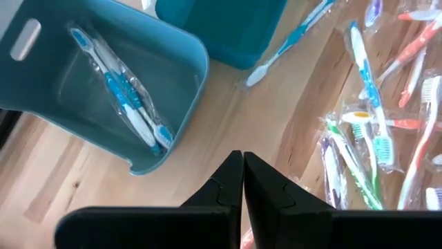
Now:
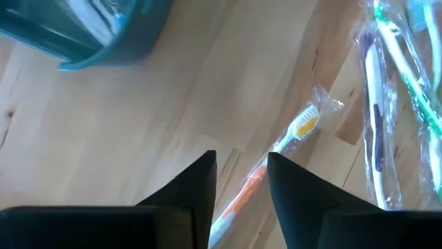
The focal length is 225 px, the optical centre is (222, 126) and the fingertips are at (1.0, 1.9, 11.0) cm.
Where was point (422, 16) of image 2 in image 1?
[359, 131]
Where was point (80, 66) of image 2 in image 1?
[143, 174]
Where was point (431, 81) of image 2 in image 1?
[370, 174]
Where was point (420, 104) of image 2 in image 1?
[363, 189]
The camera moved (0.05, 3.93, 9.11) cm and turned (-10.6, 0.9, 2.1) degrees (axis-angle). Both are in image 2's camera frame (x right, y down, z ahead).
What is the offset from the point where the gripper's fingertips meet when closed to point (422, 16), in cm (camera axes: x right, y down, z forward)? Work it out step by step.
In image 1: (359, 131)
Lens distortion: small
With the camera's turn undone = (359, 131) rotated by (10.6, -0.9, -2.1) degrees = (356, 84)
Disparity in y = 84 - 16 = 68 px
Pixels from centre = 84 - 126 = -42 px
Depth = (focal length * move down - pixels from centre * move ahead) / disparity = (225 * 3.93 - (-42) * 9.11) / 68 = (884.25 - (-382.62)) / 68 = 1266.87 / 68 = 18.6 cm
Right of the camera ≈ 16.8 cm
Down from the camera ≈ -9.2 cm
From the fingertips = (right, down, depth) - fingertips = (16.8, -9.2, 18.6) - (1.0, 1.9, 11.0) = (15.8, -11.1, 7.6) cm
Would the fingertips close on that exact spot? no
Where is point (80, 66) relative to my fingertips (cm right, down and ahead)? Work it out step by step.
In image 1: (143, 174)
Lens distortion: small
With the camera's turn undone = (143, 174) rotated by (10.6, -0.9, -2.1) degrees = (142, 135)
Disparity in y = 135 - 66 = 69 px
Pixels from centre = 135 - 126 = 9 px
Depth = (focal length * move down - pixels from centre * move ahead) / disparity = (225 * 3.93 - 9 * 9.11) / 69 = (884.25 - 81.99) / 69 = 802.26 / 69 = 11.6 cm
Right of the camera = (x - centre x) * depth / focal length = (80 - 222) * 11.6 / 225 = -7.3 cm
Down from the camera = (y - centre y) * depth / focal length = (66 - 126) * 11.6 / 225 = -3.1 cm
From the fingertips = (right, down, depth) - fingertips = (-7.3, -3.1, 11.6) - (1.0, 1.9, 11.0) = (-8.3, -5.0, 0.6) cm
Would the fingertips close on that exact spot? no
